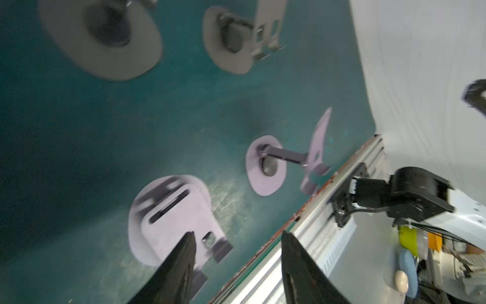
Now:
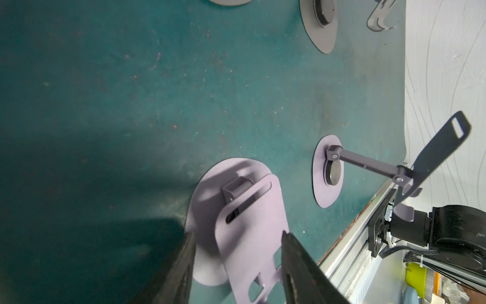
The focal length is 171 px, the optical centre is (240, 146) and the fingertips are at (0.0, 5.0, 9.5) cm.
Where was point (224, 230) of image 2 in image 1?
[149, 228]
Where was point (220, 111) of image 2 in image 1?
[143, 148]
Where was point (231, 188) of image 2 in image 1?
[158, 199]
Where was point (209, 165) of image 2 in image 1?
[140, 187]
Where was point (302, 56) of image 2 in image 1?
[216, 85]
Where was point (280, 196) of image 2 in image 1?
[203, 196]
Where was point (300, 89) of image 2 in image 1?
[220, 110]
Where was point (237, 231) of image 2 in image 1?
[160, 228]
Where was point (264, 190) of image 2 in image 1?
[183, 196]
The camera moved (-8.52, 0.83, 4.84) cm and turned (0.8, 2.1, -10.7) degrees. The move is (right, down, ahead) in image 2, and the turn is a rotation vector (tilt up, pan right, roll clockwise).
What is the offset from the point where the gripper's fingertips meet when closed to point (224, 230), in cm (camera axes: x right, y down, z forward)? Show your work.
Same point in image 1: (149, 228)
Lens distortion: small
Corrected for the turn = (149, 228) rotated by (-0.8, -2.1, 10.7) degrees = (126, 213)
Disparity in x = 126 - 224 = -98 px
Pixels from centre = 126 - 240 = -114 px
Depth = (focal length * move right - pixels from centre * move ahead) / disparity = (171 * (-8.52) - (-114) * 4.84) / (-98) = (-1456.92 - (-551.76)) / (-98) = -905.16 / (-98) = 9.2 cm
Right of the camera ≈ -0.8 cm
Down from the camera ≈ 4.3 cm
Offset = (right, down, depth) - fingertips = (-0.8, 4.3, 9.2) - (0.0, 5.0, 9.5) = (-0.8, -0.7, -0.3) cm
Between the fingers? yes
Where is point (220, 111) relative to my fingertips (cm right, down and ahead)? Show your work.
Same point in image 1: (143, 148)
Lens distortion: small
Corrected for the turn = (143, 148) rotated by (-0.8, -2.1, 10.7) degrees = (136, 131)
Disparity in x = 136 - 220 = -84 px
Pixels from centre = 136 - 240 = -104 px
Depth = (focal length * move right - pixels from centre * move ahead) / disparity = (171 * (-8.52) - (-104) * 4.84) / (-84) = (-1456.92 - (-503.36)) / (-84) = -953.56 / (-84) = 11.4 cm
Right of the camera = (x - centre x) * depth / focal length = (220 - 240) * 11.4 / 171 = -1.3 cm
Down from the camera = (y - centre y) * depth / focal length = (111 - 146) * 11.4 / 171 = -2.3 cm
Offset = (right, down, depth) - fingertips = (-1.3, -2.3, 11.4) - (0.0, 5.0, 9.5) = (-1.3, -7.3, 1.9) cm
Between the fingers? no
